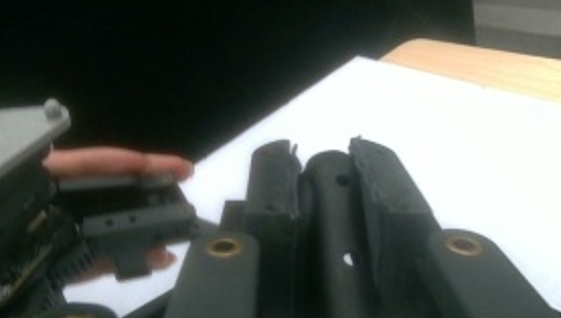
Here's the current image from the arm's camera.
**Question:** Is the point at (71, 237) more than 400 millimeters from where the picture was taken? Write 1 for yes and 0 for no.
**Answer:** 0

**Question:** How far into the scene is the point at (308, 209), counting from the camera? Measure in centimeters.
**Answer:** I'd estimate 10.1 centimeters.

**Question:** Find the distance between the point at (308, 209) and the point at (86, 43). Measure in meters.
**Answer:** About 0.936 meters, straight-line.

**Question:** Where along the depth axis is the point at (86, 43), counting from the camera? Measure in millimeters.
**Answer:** The camera is 904 millimeters from the point at (86, 43).

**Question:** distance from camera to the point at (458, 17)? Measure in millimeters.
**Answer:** The depth is 1363 millimeters.

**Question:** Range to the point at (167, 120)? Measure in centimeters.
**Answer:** The point at (167, 120) sits about 105.4 centimeters away.

